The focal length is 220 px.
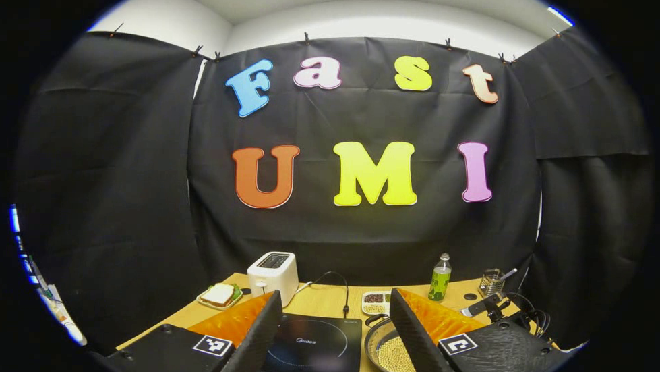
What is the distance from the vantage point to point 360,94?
2.913ft

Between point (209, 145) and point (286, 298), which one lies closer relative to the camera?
point (286, 298)

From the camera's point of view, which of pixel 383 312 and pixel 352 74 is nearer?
pixel 383 312

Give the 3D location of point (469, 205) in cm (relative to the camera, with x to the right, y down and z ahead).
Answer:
(59.1, 8.5, 77.4)

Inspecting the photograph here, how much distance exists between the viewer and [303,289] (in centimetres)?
73.3

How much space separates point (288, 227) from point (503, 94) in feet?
4.261

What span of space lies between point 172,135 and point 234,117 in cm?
32.5

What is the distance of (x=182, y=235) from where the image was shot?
0.787 m

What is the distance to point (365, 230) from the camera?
0.836m

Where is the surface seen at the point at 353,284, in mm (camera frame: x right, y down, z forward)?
(97, 472, 821)

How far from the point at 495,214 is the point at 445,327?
0.947 meters

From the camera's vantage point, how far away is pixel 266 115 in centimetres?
91.7

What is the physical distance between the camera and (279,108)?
3.004ft

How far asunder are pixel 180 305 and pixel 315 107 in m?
1.214

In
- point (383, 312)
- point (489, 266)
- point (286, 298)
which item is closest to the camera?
point (383, 312)

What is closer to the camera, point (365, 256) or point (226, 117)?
point (365, 256)

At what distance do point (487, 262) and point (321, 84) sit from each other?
1205mm

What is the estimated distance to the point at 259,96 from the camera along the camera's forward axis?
927mm

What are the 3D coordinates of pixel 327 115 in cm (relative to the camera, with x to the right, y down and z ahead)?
(-1.1, -35.1, 89.4)

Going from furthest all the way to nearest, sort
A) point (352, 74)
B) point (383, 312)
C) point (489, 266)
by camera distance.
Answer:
point (352, 74), point (489, 266), point (383, 312)

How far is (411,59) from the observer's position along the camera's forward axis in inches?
34.60

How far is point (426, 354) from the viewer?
0.058 m

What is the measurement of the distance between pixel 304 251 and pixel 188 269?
1.899ft
